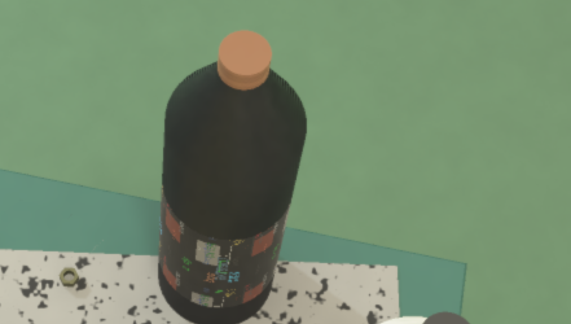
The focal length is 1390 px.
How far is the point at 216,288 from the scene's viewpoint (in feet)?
3.183

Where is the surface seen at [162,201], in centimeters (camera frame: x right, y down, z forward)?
(-8.2, 2.6, 92.7)

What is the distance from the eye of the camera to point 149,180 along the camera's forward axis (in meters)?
1.772

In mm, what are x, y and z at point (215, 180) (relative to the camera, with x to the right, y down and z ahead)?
(-42, 11, 831)

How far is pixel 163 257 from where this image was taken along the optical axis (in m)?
0.986

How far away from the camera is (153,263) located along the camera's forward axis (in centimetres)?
105.6

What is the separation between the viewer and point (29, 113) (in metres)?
1.801

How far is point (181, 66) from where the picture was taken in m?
1.858

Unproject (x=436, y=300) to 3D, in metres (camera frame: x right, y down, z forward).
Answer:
(0.115, 0.105, 1.066)

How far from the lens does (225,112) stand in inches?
31.70

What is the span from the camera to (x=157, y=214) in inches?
42.39

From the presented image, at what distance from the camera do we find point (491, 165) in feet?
6.013
